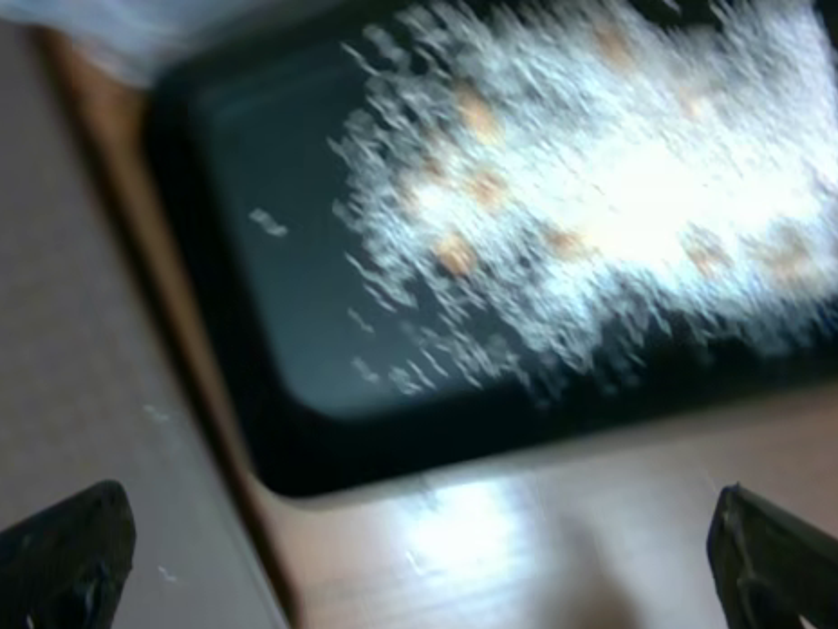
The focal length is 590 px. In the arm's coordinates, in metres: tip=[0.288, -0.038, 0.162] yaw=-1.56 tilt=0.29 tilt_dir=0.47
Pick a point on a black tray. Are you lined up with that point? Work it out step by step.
Black tray: at (251, 105)
Spot straight below the gripper: (464, 336)
Error right in the picture: about -0.094 m
Error up in the picture: about 0.099 m
Picture right, in the arm's axes = (cos(yaw), sin(yaw)) = (cos(-1.56), sin(-1.56)) = (0.011, -1.000)
Picture up, in the arm's axes = (-sin(yaw), cos(yaw)) = (1.000, 0.011)
Move = error right * picture right + error up * picture up = -0.094 * (0.011, -1.000) + 0.099 * (1.000, 0.011) = (0.098, 0.095) m
New position = tip + move = (0.288, -0.038) + (0.098, 0.095) = (0.386, 0.057) m
Distance to move = sqrt(0.098^2 + 0.095^2) = 0.136 m
Lined up (within 0.02 m)? 0.136 >= 0.02, so no
